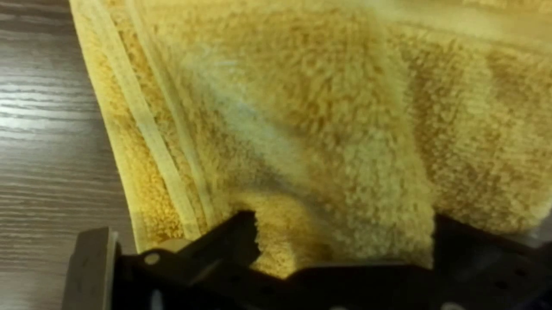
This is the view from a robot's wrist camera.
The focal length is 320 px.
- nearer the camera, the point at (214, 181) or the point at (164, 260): point at (164, 260)
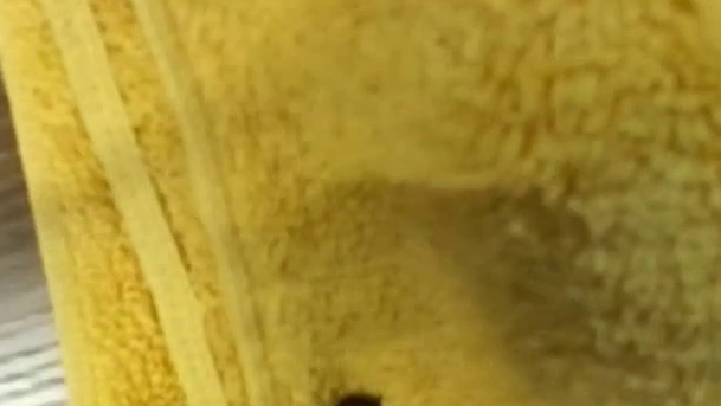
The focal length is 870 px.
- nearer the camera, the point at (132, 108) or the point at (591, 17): point at (591, 17)
